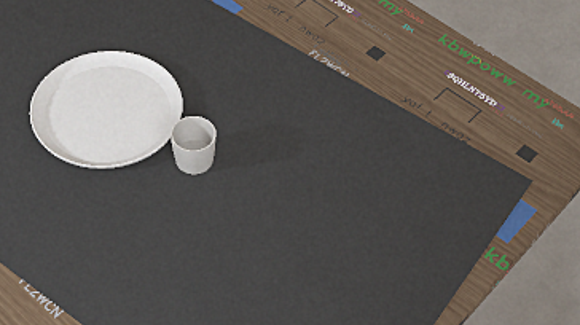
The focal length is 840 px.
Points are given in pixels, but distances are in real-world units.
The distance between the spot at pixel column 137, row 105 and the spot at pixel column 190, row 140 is 7.9 cm.
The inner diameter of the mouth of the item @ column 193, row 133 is 4.3 cm.
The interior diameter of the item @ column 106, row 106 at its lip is 16.0 cm.
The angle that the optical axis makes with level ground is 53°.
